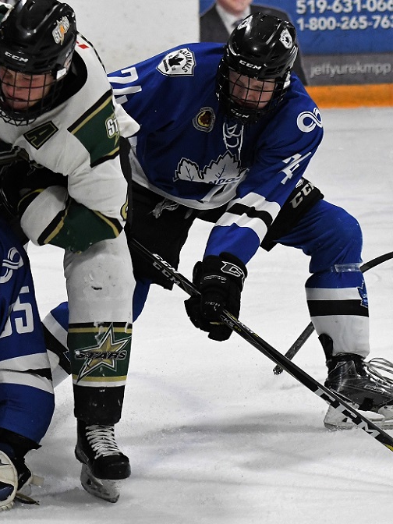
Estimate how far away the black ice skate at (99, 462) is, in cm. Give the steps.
Edges: (103, 425), (104, 500)
Physical size ≈ 21.0 cm
Apparent size = √((104 - 103)² + (500 - 425)²) = 75 px
Focal length ≈ 2280 px
Depth = focal length × physical size / apparent size = 2280 × 21.0 / 75 = 638.4 cm
